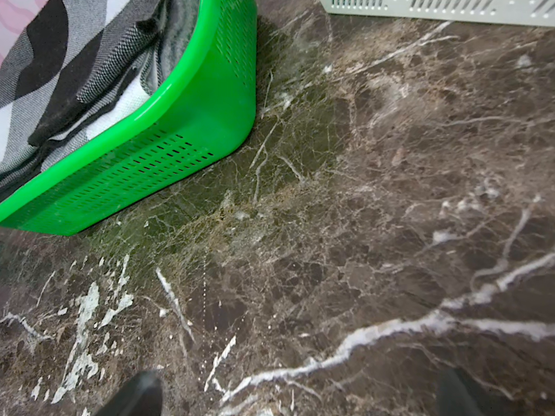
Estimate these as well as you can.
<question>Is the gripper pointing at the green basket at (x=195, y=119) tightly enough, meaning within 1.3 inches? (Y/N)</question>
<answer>N</answer>
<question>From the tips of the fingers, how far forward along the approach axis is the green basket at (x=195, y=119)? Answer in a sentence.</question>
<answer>Projected onto the approach axis, the distance from the fingertips to the green basket at (x=195, y=119) comes to 19.0 centimeters.</answer>
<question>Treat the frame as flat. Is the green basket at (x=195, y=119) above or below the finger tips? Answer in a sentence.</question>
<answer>The green basket at (x=195, y=119) appears above the finger tips in the frame.</answer>
